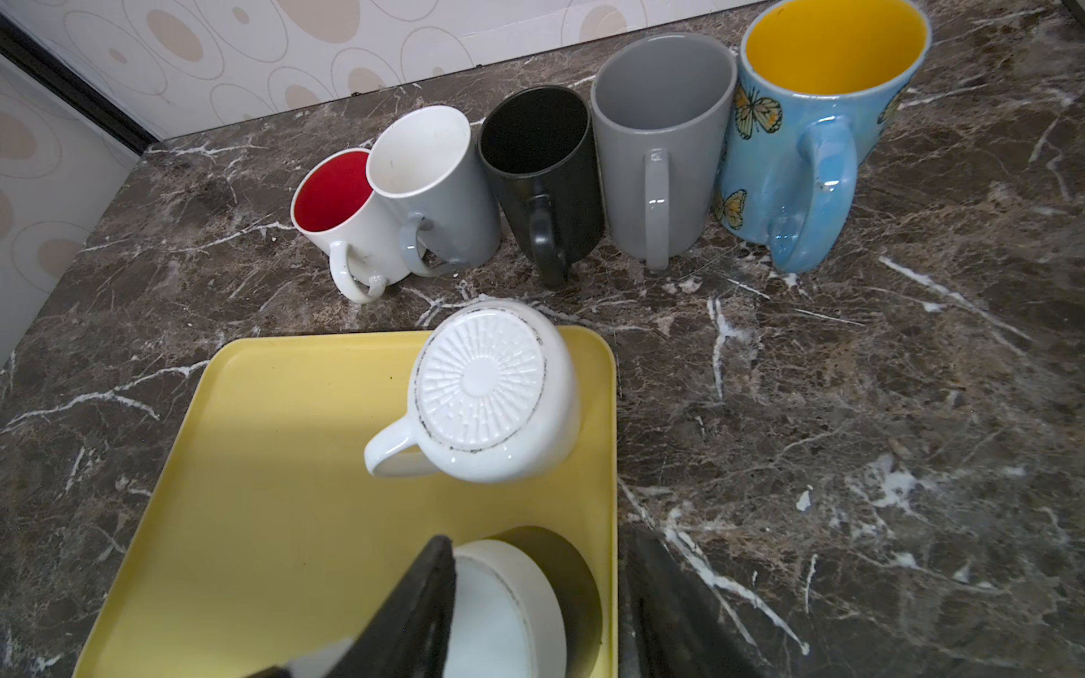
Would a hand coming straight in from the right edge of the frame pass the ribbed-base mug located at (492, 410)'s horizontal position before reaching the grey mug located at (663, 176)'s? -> no
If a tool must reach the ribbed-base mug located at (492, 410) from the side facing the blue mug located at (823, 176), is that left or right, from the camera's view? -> right
